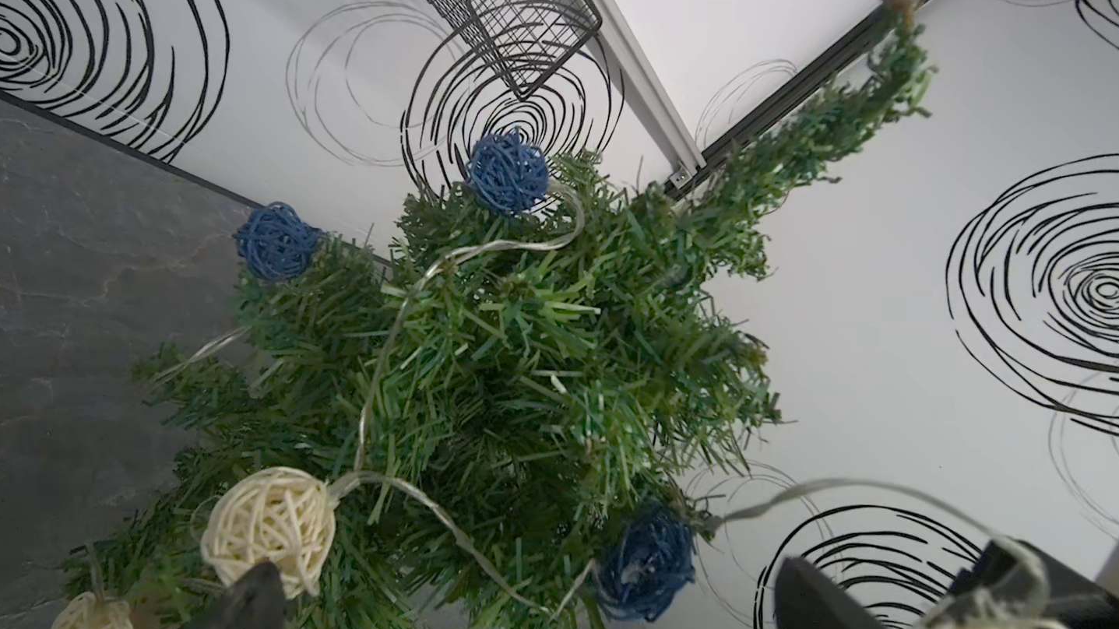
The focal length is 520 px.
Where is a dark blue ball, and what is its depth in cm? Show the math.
Pixel: (644, 574)
Edges: (605, 612), (685, 525)
Size in pixels = √((685 - 605)² + (612 - 525)²) = 118 px
Actual size ≈ 3.9 cm
Depth = focal length · actual size / size in pixels = 520 · 3.9 / 118 = 17.2 cm
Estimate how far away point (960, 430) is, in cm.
63.2
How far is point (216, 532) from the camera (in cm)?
12.7
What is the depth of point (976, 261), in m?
0.671
